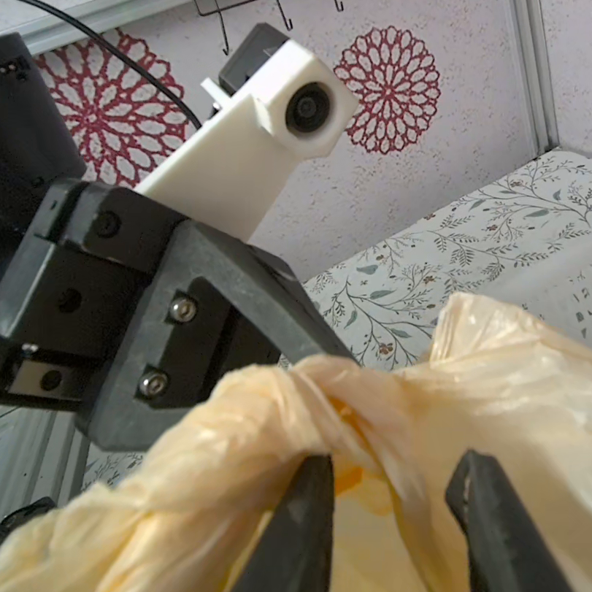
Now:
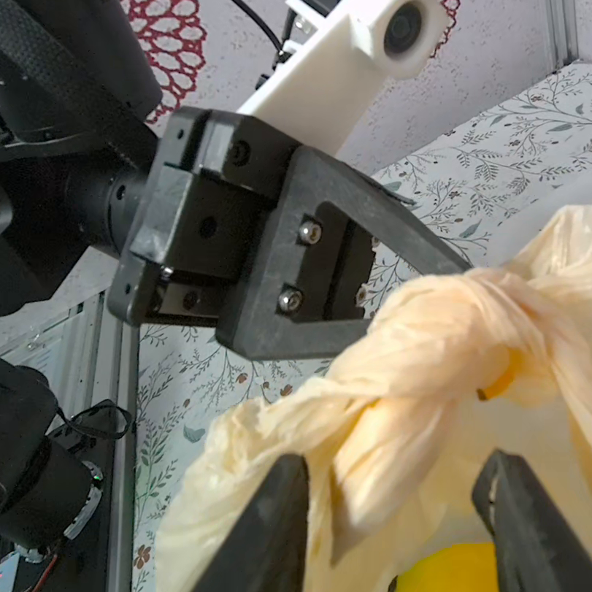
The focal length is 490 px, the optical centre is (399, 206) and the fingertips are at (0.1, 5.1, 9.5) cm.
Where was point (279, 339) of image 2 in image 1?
[134, 427]
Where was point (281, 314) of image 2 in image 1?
[140, 399]
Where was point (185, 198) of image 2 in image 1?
[43, 270]
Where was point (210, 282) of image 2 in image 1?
[75, 361]
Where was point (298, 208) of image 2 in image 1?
[172, 284]
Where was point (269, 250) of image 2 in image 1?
[137, 328]
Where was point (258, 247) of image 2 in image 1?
[128, 324]
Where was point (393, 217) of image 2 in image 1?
[265, 294]
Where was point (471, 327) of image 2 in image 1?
[264, 427]
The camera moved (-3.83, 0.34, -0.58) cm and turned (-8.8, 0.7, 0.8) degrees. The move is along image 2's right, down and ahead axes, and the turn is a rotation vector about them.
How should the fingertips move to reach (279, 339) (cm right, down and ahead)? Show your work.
Same point in image 1: (134, 427)
Lens distortion: small
Without the rotation = (134, 427) rotated by (8.8, -0.7, -0.8) degrees = (144, 346)
Shift in x = 144 - 279 = -135 px
Pixels from centre = 144 - 399 = -255 px
Depth = (focal length · move right - pixels from centre · move ahead) / shift = (490 · (-3.83) - (-255) · (-0.58)) / (-135) = (-1876.7 - 147.9) / (-135) = -2024.6 / (-135) = 15.0 cm
Right of the camera ≈ -3.7 cm
Down from the camera ≈ 3.8 cm
From the fingertips = (right, down, depth) - fingertips = (-3.7, 3.8, 15.0) - (0.1, 5.1, 9.5) = (-3.8, -1.3, 5.5) cm
Between the fingers? no
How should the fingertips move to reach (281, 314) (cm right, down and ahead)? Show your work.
Same point in image 1: (140, 399)
Lens distortion: small
Without the rotation = (140, 399) rotated by (8.8, -0.7, -0.8) degrees = (147, 321)
Shift in x = 147 - 281 = -134 px
Pixels from centre = 147 - 399 = -252 px
Depth = (focal length · move right - pixels from centre · move ahead) / shift = (490 · (-3.83) - (-252) · (-0.58)) / (-134) = (-1876.7 - 146.16) / (-134) = -2022.86 / (-134) = 15.1 cm
Right of the camera ≈ -3.6 cm
Down from the camera ≈ 3.1 cm
From the fingertips = (right, down, depth) - fingertips = (-3.6, 3.1, 15.1) - (0.1, 5.1, 9.5) = (-3.7, -2.0, 5.6) cm
Between the fingers? no
